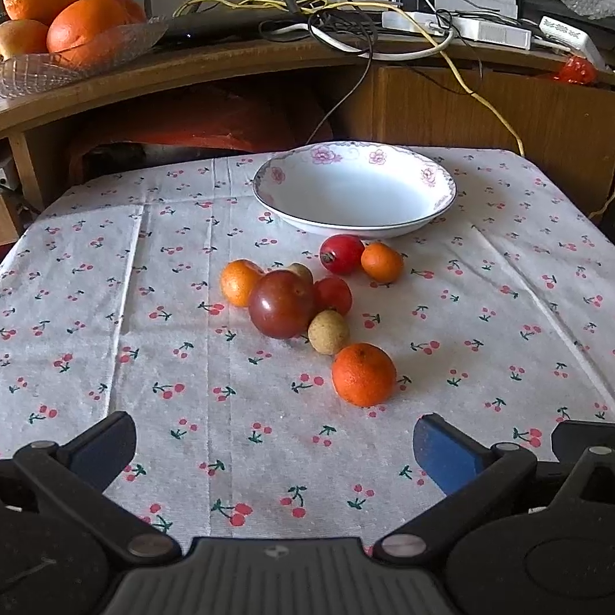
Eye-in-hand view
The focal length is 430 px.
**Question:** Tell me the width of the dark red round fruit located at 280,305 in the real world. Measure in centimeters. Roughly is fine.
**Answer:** Somewhere near 4 cm.

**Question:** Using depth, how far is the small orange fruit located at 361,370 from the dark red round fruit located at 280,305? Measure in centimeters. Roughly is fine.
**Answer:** 6 cm

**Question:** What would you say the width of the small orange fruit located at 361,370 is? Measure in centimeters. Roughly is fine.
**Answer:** About 3 cm, judging by the image.

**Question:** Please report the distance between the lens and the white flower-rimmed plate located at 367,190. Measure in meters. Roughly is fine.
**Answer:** 0.40 m from the camera.

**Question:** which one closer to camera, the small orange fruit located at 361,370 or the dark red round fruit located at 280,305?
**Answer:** The small orange fruit, it seems.

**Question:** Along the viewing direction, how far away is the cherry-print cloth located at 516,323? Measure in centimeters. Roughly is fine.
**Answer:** Around 26 cm.

